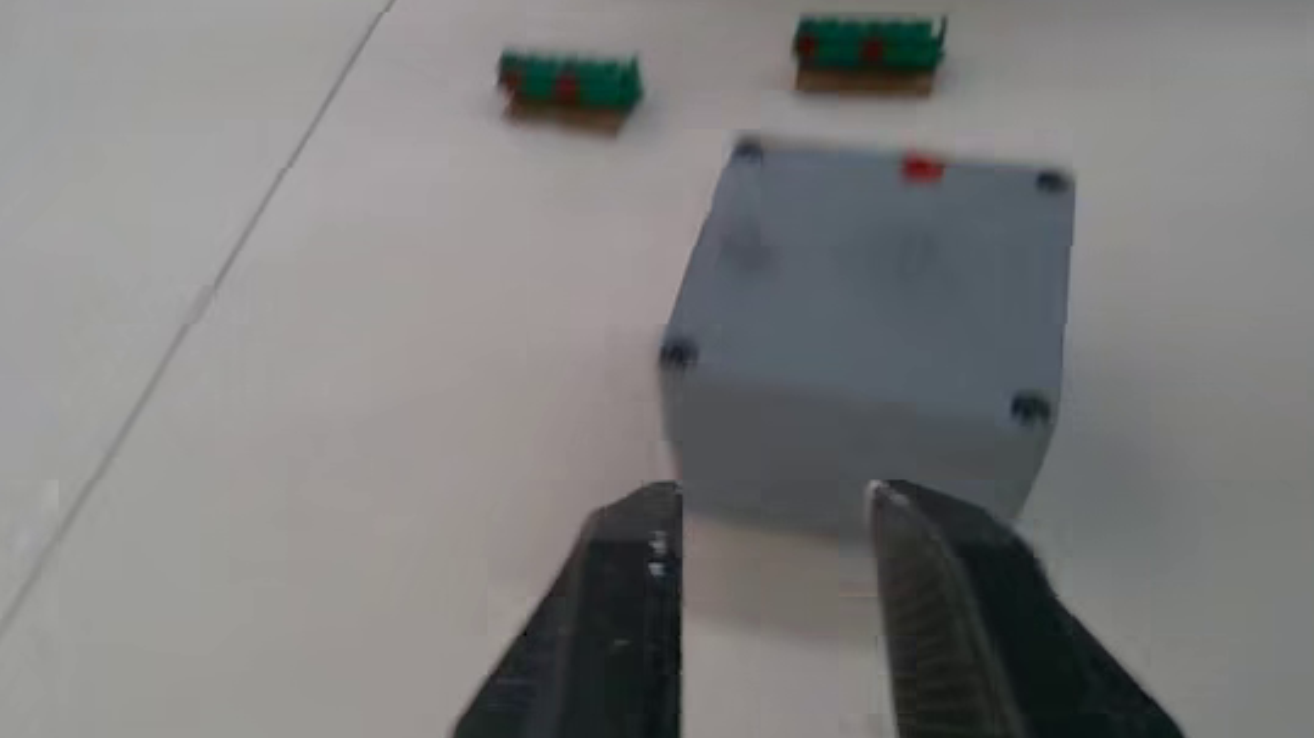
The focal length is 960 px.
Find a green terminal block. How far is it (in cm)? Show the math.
Pixel: (842, 52)
Opposite edges: (795, 56), (942, 56)
Span in pixels = 942 - 795 = 147 px
Actual span ≈ 4.5 cm
Depth = focal length × actual span / span in pixels = 960 × 4.5 / 147 = 29.4 cm
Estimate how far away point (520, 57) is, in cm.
29.7
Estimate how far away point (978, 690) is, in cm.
6.5
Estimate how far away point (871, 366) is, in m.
0.17
